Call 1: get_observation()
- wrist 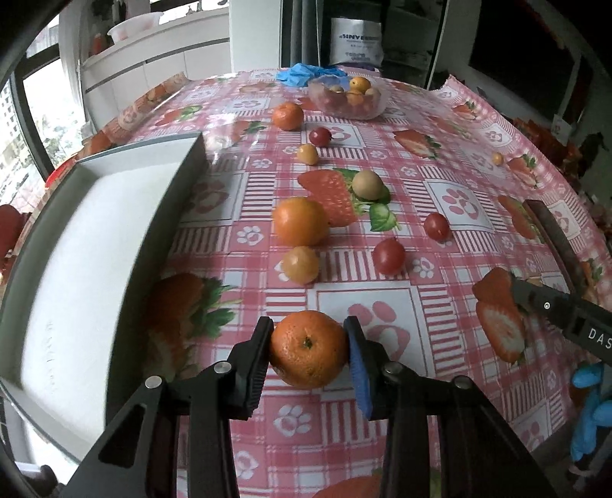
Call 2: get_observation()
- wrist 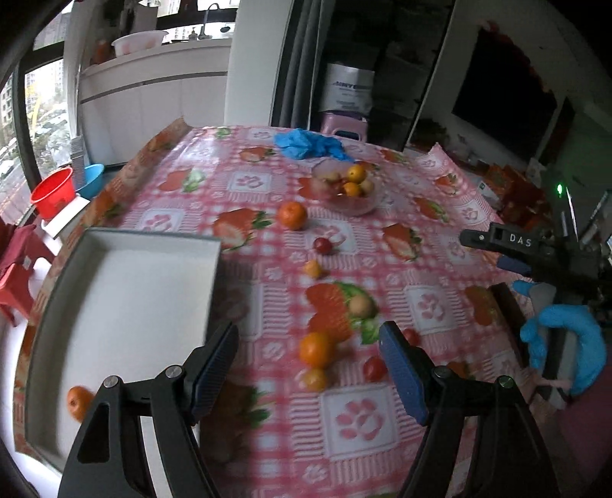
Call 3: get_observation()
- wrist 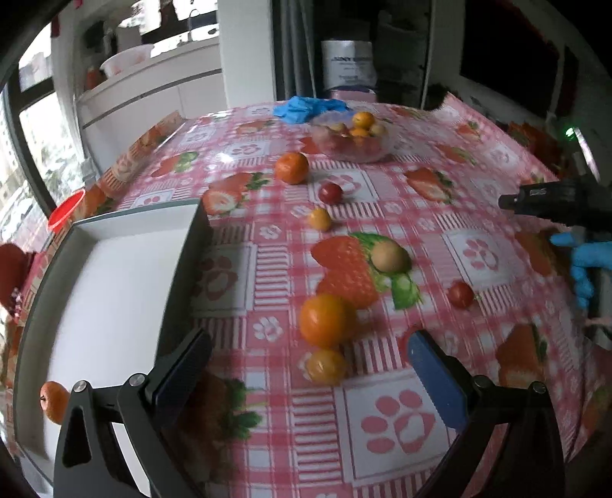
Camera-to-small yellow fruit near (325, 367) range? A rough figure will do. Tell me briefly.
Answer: 0.13 metres or so.
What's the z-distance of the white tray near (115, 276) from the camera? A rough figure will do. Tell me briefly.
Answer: The camera is 0.18 metres from the white tray near (115, 276).
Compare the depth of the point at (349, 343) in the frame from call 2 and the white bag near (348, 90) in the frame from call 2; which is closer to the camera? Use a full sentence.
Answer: Pretty sure it's the point at (349, 343) in the frame from call 2.
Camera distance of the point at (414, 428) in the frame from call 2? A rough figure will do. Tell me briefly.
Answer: Roughly 0.18 metres.
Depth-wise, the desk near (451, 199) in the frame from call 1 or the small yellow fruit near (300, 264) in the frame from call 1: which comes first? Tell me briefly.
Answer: That would be the small yellow fruit.
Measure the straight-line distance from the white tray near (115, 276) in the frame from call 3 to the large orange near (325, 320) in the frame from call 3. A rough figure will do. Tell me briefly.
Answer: Roughly 0.22 metres in a straight line.
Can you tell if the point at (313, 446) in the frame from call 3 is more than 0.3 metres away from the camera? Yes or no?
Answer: No.
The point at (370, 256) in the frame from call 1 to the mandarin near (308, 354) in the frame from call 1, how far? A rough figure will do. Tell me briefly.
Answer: Looks like 0.10 metres.
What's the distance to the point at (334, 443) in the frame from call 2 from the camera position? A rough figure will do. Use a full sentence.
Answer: The camera is 0.17 metres from the point at (334, 443) in the frame from call 2.
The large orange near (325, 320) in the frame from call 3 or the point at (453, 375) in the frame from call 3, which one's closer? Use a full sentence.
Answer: The point at (453, 375) in the frame from call 3 is nearer the lens.
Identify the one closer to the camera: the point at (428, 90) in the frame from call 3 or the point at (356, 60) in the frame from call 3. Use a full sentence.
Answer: The closer one is the point at (356, 60) in the frame from call 3.
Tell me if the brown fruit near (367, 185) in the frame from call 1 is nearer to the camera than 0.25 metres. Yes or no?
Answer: Yes.
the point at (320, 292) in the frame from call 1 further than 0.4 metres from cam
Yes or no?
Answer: No.
